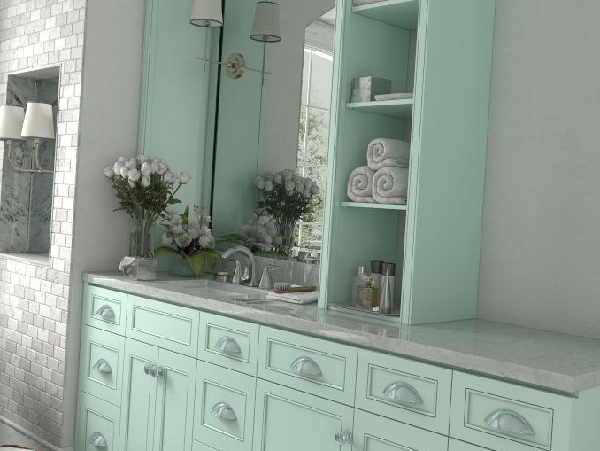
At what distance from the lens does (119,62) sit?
4.29 metres

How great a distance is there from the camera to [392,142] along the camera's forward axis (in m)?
3.17

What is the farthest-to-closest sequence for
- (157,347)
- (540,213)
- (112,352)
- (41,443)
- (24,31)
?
(24,31) > (41,443) > (112,352) > (157,347) > (540,213)

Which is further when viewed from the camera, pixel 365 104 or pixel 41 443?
pixel 41 443

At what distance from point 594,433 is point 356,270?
1.34m

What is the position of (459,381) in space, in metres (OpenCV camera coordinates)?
(0.50, 0.49, 2.46)

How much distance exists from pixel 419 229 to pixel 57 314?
7.28 ft

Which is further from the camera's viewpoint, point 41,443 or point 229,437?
point 41,443

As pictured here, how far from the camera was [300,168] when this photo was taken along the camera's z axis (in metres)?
4.06

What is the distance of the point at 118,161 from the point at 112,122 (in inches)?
12.0

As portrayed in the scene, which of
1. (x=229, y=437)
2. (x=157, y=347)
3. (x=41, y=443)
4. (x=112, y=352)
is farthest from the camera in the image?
(x=41, y=443)

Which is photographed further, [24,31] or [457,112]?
[24,31]

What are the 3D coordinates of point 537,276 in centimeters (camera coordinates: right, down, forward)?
(93, 20, 306)

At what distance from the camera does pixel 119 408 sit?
391 cm

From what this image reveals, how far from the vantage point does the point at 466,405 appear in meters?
2.44

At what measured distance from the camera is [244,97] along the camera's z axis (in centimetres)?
441

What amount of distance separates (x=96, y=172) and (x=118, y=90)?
0.46 metres

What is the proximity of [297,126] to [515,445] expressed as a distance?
222 cm

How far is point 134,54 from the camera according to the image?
4.34 metres

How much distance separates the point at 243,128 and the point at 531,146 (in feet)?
5.96

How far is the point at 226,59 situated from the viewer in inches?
179

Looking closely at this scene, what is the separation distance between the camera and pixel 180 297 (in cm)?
355

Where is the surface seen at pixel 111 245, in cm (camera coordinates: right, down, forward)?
(-103, 11, 433)
